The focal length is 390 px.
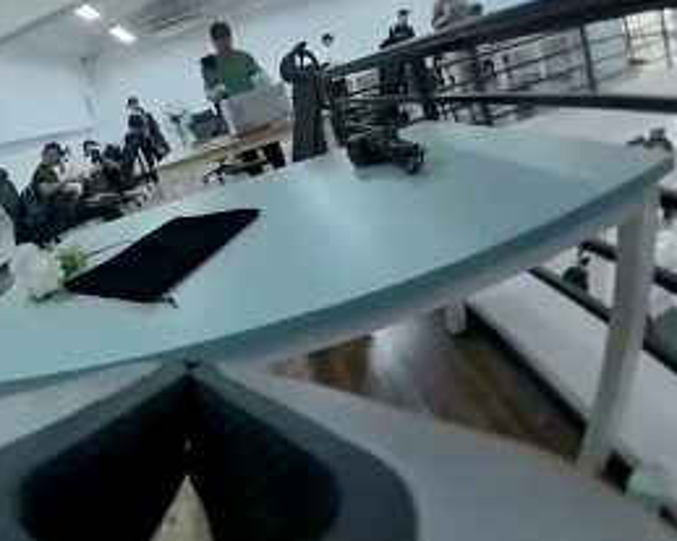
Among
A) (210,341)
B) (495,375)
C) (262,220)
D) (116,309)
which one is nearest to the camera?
(210,341)

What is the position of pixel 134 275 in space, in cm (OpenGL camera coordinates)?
(-32.7, -2.0, -59.6)

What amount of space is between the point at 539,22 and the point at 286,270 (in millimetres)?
799

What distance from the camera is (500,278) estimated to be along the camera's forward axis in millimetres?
518

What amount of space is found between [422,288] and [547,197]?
23.5cm

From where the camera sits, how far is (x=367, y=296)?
18.07 inches

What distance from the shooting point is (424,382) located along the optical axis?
4.385ft

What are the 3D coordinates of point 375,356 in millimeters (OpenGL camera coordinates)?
(134, -305, -1493)

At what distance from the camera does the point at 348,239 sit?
59.8 centimetres

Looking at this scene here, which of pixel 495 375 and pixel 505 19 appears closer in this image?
pixel 505 19

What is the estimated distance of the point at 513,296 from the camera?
1465mm

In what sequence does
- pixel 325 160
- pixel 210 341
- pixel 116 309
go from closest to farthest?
pixel 210 341 < pixel 116 309 < pixel 325 160

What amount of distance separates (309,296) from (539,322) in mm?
1088

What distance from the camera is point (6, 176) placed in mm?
2752

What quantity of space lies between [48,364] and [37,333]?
117mm

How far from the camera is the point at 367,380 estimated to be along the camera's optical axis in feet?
4.592

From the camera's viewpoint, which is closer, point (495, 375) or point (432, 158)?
point (432, 158)

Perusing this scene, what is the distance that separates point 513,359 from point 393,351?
0.397m

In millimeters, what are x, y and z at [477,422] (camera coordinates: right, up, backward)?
(395, -421, -1165)

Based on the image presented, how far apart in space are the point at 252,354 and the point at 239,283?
11.7 cm

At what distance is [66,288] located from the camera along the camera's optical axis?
0.613 m

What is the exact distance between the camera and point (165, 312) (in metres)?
0.496

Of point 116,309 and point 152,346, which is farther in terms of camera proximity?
point 116,309
